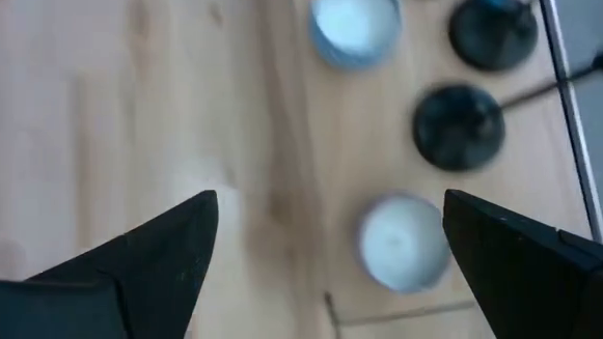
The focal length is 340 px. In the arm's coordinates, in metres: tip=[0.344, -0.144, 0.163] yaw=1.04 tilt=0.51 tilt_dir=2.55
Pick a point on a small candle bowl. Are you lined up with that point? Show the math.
Small candle bowl: at (396, 239)
Going straight down, the gripper lands at: (316, 205)
Gap right in the picture ≈ 0.054 m
Gap up in the picture ≈ -0.023 m
Picture right, in the arm's axes = (cos(yaw), sin(yaw)) = (cos(1.04), sin(1.04)) = (0.506, 0.862)
Picture up, in the arm's axes = (-sin(yaw), cos(yaw)) = (-0.862, 0.506)
Move = gap right · picture right + gap up · picture up = 0.054 · (0.506, 0.862) + (-0.023) · (-0.862, 0.506) = (0.047, 0.035) m
Goal = tip + move = (0.344, -0.144) + (0.047, 0.035) = (0.391, -0.109) m
Distance to move = √(0.047² + 0.035²) = 0.059 m
Lined up (within 0.02 m)? 0.059 ≥ 0.02, so no
